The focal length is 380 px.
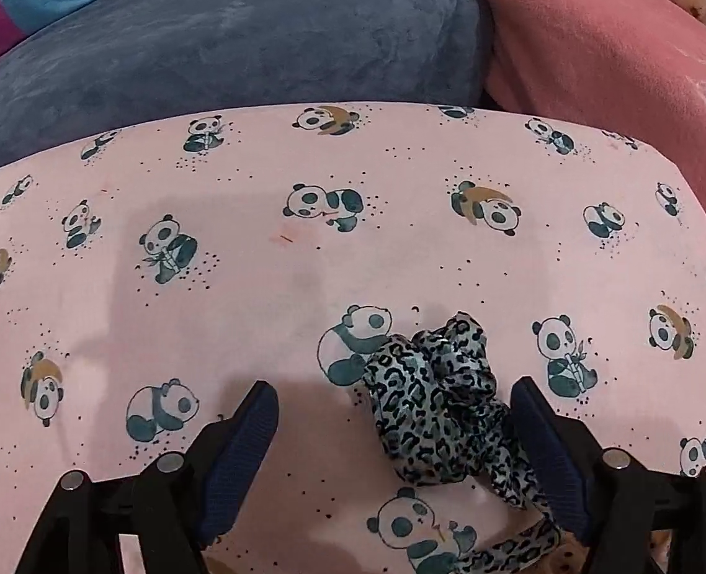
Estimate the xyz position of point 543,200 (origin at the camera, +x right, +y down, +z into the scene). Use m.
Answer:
(0.096, -0.045, 0.174)

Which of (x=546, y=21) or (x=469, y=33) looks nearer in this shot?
(x=546, y=21)

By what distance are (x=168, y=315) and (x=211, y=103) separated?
0.838 ft

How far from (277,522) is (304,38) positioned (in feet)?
1.31

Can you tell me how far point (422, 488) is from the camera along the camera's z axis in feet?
0.37

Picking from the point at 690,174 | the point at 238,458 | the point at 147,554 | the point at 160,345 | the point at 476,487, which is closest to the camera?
the point at 147,554

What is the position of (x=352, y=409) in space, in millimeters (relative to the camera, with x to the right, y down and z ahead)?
(-1, 42, 126)

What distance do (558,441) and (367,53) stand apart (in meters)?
0.43

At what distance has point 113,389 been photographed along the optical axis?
0.13 m

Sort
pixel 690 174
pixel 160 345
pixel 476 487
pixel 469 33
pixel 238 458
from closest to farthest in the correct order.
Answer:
pixel 238 458 < pixel 476 487 < pixel 160 345 < pixel 690 174 < pixel 469 33

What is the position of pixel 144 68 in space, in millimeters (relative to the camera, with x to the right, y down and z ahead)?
(-196, -195, 268)

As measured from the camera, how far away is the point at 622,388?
0.417 feet

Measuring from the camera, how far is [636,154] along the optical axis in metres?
0.21

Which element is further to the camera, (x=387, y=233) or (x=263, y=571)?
(x=387, y=233)

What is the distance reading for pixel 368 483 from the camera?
114 mm

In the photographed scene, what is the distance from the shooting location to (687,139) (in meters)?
0.22

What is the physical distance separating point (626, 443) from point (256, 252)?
173 millimetres

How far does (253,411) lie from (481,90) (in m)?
0.56

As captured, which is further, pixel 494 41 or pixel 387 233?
pixel 494 41

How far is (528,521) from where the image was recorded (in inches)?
4.13

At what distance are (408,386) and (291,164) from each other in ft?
0.40

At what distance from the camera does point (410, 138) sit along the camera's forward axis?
7.53 inches

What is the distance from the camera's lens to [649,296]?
14.8 cm
